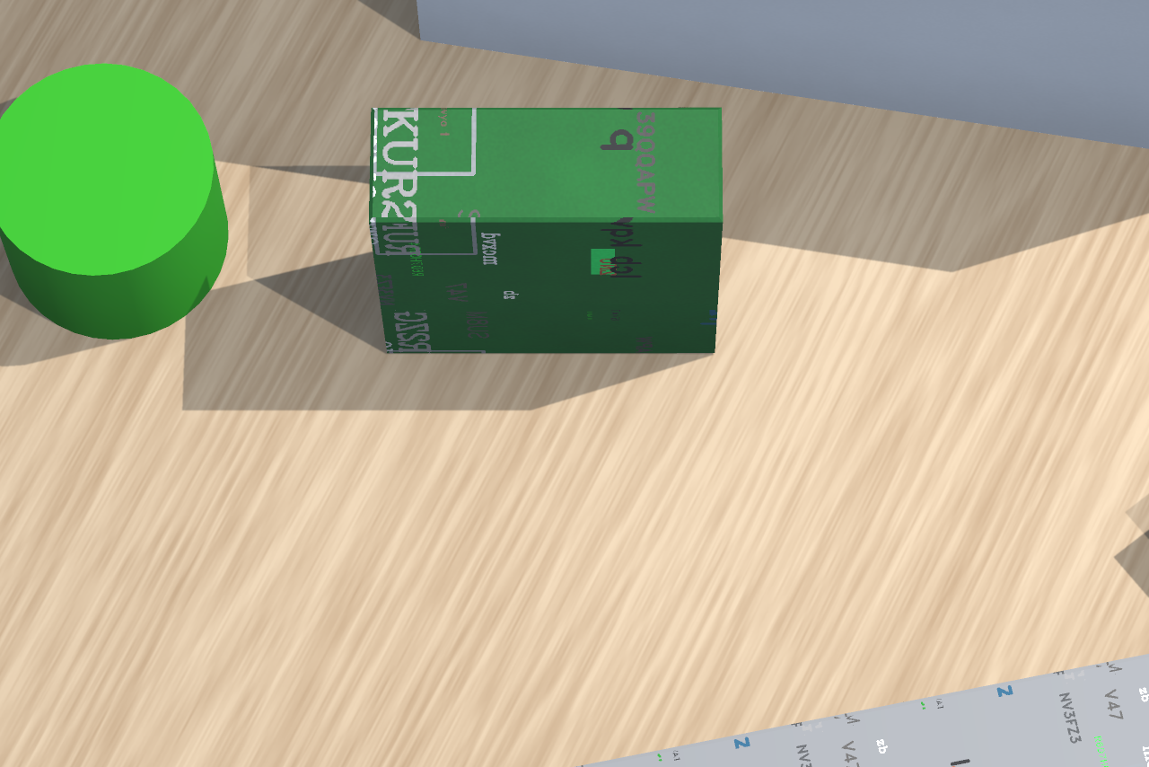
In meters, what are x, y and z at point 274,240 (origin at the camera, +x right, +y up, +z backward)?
(-0.068, 0.032, -0.988)

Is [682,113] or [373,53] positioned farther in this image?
[373,53]

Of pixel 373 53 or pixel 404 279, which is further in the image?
pixel 373 53

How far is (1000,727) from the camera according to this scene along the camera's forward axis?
921 millimetres

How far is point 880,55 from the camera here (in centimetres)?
97.1

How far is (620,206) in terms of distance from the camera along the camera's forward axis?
2.970 feet

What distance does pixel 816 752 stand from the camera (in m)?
0.92

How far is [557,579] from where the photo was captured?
3.151 ft

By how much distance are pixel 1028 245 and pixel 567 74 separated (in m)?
0.11

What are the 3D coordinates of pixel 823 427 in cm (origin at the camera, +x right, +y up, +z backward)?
(5.5, -1.0, -97.2)

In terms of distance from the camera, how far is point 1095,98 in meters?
0.97

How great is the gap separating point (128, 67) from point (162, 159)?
23mm

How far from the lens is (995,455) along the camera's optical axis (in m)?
0.97

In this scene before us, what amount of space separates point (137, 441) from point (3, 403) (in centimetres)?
3.2

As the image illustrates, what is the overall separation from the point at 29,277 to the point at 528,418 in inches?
4.49

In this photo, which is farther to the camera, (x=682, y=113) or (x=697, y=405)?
(x=697, y=405)

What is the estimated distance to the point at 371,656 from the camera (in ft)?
3.13
